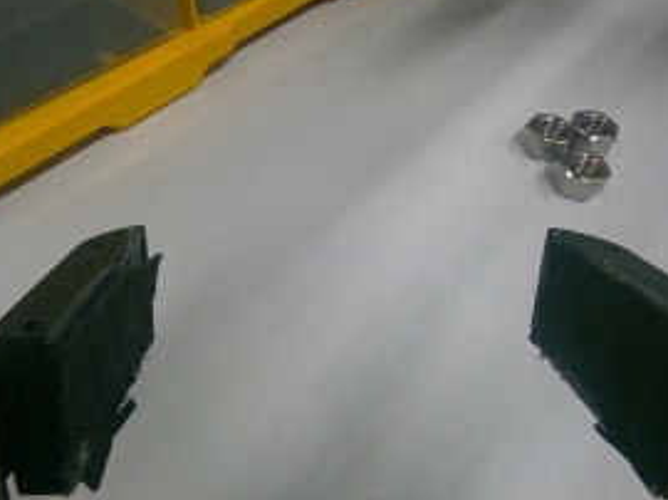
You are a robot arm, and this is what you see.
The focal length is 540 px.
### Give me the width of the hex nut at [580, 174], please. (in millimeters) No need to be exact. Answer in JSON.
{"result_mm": 22}

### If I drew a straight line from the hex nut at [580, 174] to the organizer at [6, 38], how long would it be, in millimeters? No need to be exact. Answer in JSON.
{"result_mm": 247}

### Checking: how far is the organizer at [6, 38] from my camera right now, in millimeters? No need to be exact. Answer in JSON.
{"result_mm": 209}

